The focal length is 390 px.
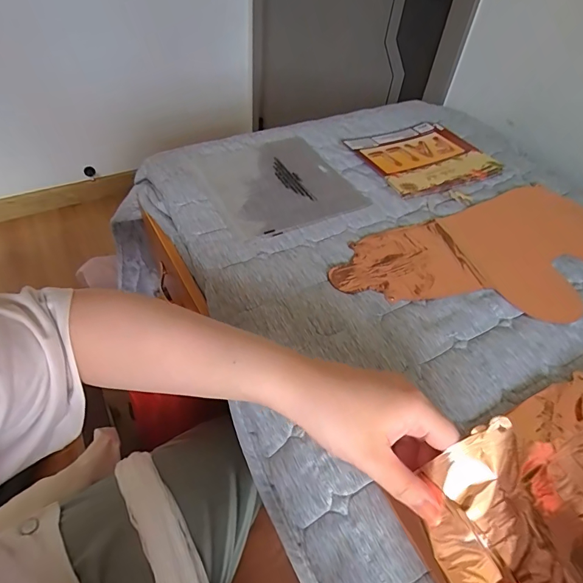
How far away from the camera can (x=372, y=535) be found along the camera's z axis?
0.290m

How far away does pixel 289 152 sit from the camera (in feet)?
2.028

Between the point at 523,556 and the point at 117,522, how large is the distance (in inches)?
15.81

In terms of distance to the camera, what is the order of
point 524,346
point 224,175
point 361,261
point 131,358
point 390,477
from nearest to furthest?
point 390,477
point 131,358
point 524,346
point 361,261
point 224,175

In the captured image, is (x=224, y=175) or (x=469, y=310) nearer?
(x=469, y=310)

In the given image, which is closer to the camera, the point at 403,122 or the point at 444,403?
the point at 444,403

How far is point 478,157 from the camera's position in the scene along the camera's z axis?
647mm

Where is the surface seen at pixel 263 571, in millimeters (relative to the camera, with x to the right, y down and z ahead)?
(-37, 364, 511)

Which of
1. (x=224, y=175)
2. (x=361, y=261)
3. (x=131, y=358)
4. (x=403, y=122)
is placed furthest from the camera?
(x=403, y=122)

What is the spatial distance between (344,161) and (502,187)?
0.244 metres

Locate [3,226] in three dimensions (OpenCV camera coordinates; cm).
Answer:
(-105.2, -23.7, 144.0)

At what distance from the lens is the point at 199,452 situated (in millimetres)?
542

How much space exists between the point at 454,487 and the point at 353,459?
0.074 meters

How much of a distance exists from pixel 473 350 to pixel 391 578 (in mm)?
220

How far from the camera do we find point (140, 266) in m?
0.717

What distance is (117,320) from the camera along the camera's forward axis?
32.5 centimetres

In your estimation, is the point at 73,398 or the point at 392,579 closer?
the point at 392,579

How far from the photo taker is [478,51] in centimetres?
88.2

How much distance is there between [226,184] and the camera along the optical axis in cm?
56.0

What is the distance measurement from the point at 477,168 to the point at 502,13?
0.459 metres

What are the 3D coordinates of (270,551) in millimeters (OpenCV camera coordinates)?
(-28, 346, 525)

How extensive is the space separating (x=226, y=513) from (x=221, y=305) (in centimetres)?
28.1

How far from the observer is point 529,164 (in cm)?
66.6
